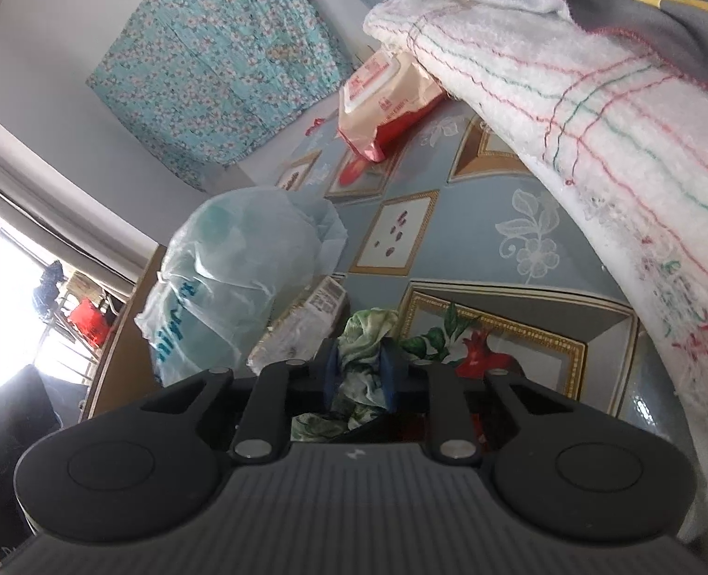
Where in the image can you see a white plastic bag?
(239, 271)

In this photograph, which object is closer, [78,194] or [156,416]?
[156,416]

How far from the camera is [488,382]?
8.4cm

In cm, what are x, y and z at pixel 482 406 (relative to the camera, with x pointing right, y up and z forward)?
(3.3, -3.1, 8.2)

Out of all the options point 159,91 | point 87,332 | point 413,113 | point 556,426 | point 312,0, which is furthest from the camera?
point 87,332

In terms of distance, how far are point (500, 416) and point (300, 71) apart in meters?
1.832

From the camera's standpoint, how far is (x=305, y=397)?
0.090m

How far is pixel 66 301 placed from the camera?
2.053 m

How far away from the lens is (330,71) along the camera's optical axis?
1.484 meters

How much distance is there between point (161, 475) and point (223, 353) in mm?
199

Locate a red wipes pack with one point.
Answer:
[383,104]

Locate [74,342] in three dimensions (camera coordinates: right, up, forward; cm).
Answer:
(-224.8, -47.0, 209.5)

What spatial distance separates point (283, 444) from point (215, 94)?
196.9cm

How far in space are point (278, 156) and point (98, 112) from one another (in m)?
1.244

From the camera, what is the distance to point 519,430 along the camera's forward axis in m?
0.061

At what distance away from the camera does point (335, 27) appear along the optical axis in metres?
1.339

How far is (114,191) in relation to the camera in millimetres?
1472

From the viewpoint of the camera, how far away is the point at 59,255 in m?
1.416

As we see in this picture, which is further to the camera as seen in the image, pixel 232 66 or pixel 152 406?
pixel 232 66
